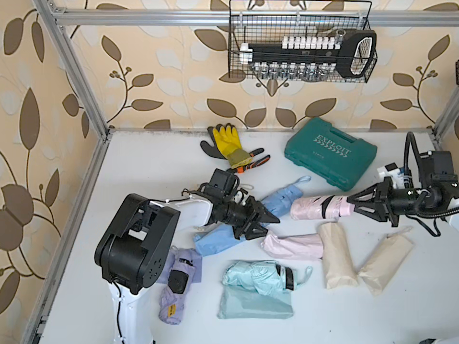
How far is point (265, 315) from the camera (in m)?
0.831
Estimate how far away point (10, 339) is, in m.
0.816
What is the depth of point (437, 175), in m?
0.691
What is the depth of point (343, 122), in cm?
124.2
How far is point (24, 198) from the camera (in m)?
0.874
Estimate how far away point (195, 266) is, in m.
0.910
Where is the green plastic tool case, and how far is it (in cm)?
(315, 146), 112.5 cm
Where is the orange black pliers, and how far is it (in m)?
(253, 154), 1.147 m
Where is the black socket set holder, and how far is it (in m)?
(349, 53), 0.853 m
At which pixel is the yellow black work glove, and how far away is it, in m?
(224, 143), 1.159 m
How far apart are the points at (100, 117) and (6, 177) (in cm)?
46.0
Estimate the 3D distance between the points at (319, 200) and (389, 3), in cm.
54.7
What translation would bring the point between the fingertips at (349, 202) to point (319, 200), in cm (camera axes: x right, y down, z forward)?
-6.2, -0.1, 3.8
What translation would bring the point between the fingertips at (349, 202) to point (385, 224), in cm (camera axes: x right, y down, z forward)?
6.8, 4.4, -4.9
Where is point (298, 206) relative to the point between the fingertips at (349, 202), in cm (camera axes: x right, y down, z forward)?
-11.2, 1.6, 5.4
